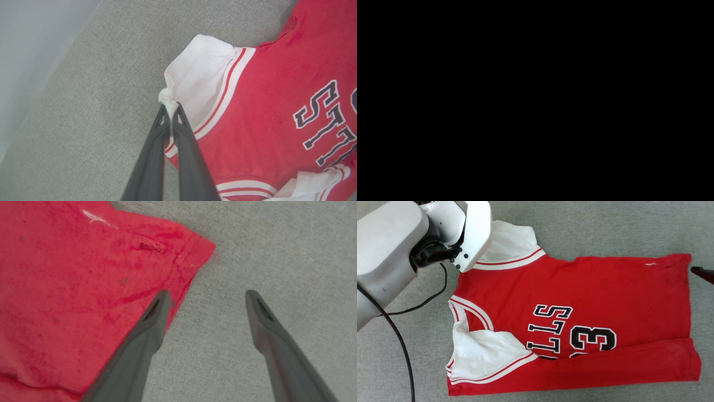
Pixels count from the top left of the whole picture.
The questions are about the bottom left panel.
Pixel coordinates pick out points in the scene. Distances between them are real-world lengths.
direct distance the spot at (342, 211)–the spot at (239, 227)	9.1 cm
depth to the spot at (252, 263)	14.3 cm
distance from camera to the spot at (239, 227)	13.5 cm
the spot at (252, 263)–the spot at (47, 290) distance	15.7 cm
